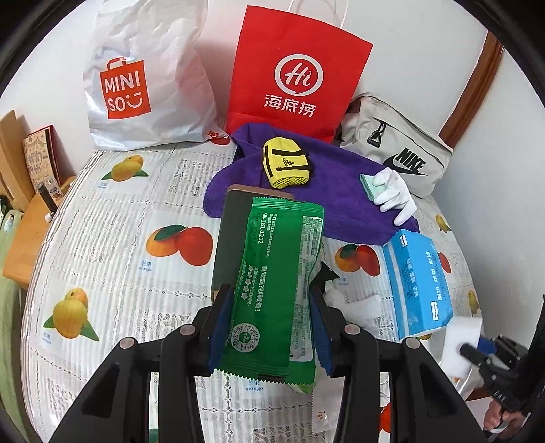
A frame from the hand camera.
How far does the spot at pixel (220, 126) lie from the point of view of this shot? I'd say 38.4 cm.
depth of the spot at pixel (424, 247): Approximately 25.6 cm.
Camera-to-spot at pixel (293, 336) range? 10.0 cm from the camera.
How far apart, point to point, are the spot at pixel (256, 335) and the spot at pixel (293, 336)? They're about 1.9 cm apart.
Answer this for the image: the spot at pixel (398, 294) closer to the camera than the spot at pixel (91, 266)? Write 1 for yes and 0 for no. 0
